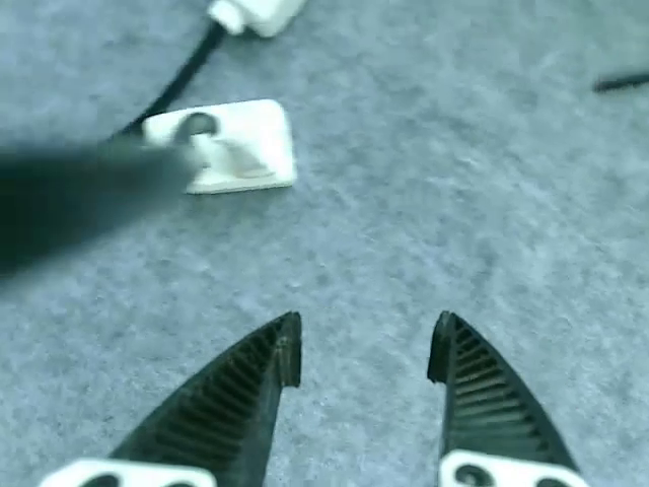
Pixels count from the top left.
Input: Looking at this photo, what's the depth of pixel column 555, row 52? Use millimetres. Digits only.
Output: 178
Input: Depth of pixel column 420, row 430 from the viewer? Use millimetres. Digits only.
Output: 185
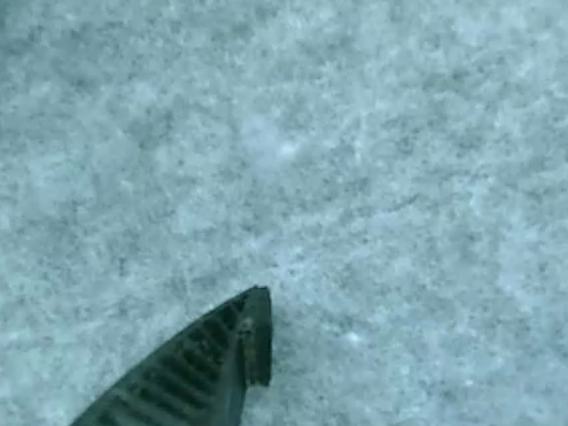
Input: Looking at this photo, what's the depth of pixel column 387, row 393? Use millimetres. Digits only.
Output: 119
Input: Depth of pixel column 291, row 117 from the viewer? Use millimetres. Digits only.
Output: 123
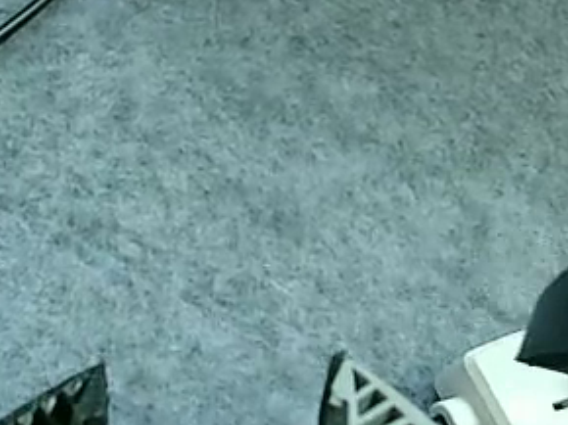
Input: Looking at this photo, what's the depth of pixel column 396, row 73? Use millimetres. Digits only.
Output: 275
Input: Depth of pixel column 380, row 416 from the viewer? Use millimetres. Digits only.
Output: 119
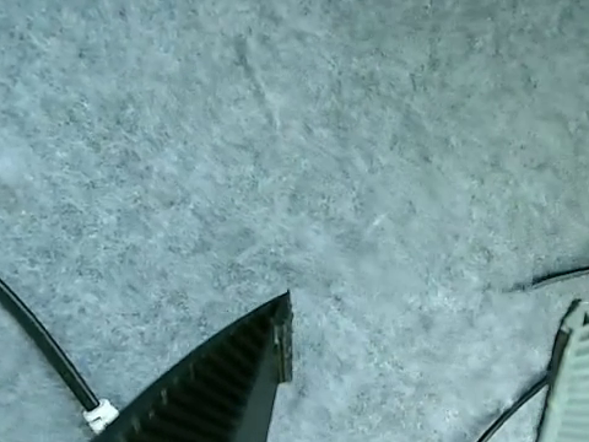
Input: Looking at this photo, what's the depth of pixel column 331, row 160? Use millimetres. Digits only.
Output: 202
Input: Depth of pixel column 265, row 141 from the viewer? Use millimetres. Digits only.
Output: 195
